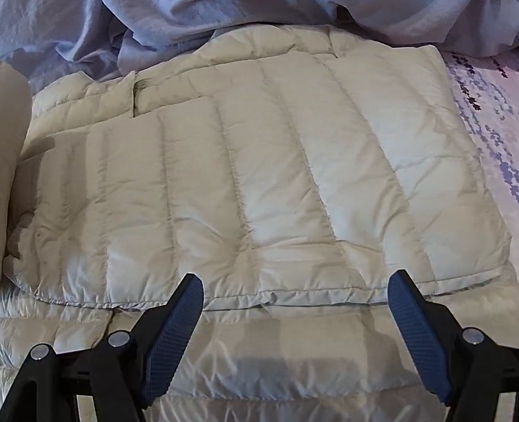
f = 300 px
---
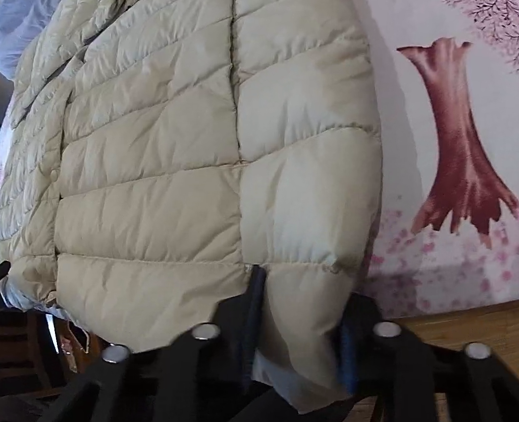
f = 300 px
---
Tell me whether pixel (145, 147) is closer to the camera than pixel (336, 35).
No
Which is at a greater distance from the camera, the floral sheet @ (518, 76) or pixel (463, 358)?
floral sheet @ (518, 76)
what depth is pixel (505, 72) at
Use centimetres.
9.9
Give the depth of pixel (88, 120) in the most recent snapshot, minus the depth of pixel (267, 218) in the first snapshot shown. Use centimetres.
3.5
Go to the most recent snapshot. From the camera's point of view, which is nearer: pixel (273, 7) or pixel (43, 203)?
pixel (273, 7)
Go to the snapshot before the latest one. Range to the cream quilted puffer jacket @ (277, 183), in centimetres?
17.7
